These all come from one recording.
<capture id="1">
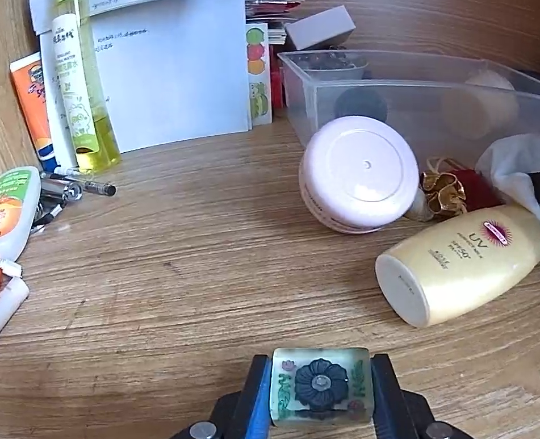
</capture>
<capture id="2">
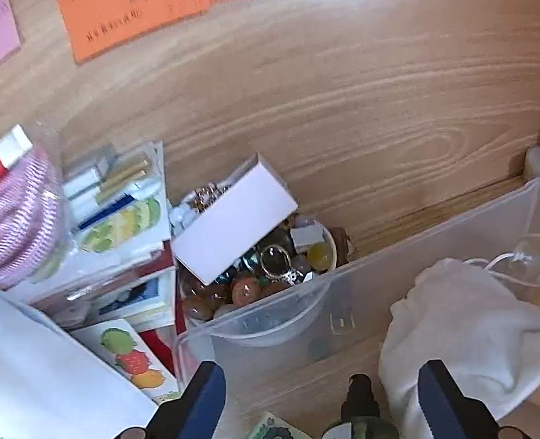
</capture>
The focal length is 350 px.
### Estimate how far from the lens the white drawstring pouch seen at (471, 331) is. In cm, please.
13 cm

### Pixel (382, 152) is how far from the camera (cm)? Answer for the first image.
17 cm

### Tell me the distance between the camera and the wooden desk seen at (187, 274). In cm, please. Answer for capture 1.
18 cm

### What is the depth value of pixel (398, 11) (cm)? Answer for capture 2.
21 cm

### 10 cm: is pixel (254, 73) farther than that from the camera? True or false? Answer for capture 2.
True

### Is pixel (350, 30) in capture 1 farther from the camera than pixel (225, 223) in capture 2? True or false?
True

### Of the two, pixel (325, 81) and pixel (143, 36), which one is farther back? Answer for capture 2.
Pixel (325, 81)

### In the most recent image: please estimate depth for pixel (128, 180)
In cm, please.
18 cm

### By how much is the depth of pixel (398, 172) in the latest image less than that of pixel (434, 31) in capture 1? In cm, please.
12 cm

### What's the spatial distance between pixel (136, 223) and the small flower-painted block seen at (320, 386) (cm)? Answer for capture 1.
17 cm

